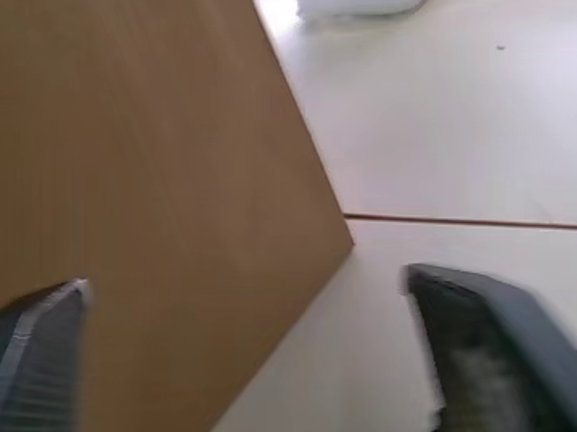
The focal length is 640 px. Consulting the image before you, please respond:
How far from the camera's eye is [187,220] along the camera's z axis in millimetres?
188

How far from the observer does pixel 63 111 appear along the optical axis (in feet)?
0.499

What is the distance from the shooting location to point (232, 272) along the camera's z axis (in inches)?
8.17

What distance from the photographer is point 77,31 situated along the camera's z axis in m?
0.152

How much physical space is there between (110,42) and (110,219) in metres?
0.046

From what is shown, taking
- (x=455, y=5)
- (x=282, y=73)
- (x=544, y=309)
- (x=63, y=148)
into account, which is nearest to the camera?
(x=544, y=309)

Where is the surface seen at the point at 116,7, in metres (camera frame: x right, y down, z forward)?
(-0.044, -0.053, 0.159)

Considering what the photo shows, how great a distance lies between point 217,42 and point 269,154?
0.042 metres

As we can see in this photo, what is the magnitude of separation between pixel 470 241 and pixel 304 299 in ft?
0.209

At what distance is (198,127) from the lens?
0.186 meters

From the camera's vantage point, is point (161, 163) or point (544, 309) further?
point (161, 163)

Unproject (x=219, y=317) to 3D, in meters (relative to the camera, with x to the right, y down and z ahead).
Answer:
(-0.023, 0.033, 0.206)

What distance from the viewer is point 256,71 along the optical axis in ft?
0.659

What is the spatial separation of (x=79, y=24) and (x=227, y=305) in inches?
3.94

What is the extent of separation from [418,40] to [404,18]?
29 millimetres

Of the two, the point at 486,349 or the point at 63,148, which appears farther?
the point at 63,148

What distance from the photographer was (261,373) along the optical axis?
0.721 feet

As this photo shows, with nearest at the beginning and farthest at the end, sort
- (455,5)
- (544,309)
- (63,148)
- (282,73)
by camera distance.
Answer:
(544,309) → (63,148) → (282,73) → (455,5)

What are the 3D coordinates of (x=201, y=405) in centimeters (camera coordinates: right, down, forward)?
(-2.9, 6.3, 20.7)

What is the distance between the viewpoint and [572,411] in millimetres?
67

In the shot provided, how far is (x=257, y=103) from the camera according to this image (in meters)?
0.203

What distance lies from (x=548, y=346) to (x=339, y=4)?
35.7 centimetres

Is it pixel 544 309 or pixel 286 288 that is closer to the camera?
pixel 544 309
